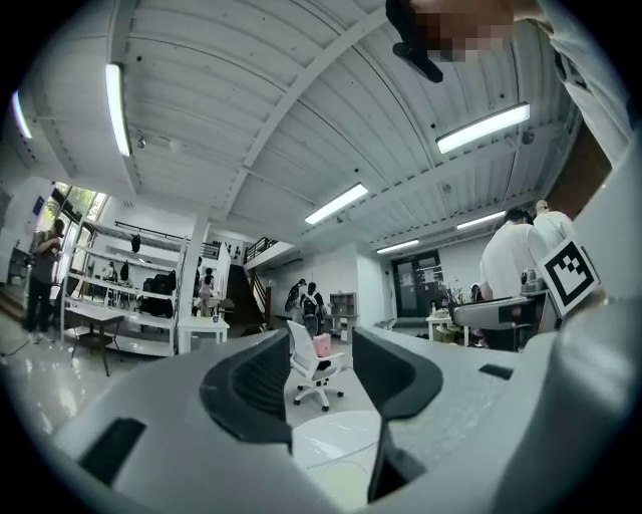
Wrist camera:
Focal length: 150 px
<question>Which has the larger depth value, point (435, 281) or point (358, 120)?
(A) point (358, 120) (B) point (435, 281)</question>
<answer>(B)</answer>
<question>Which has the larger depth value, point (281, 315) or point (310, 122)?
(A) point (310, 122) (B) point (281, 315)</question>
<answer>(B)</answer>
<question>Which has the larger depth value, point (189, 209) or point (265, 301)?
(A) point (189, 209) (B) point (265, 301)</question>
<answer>(B)</answer>
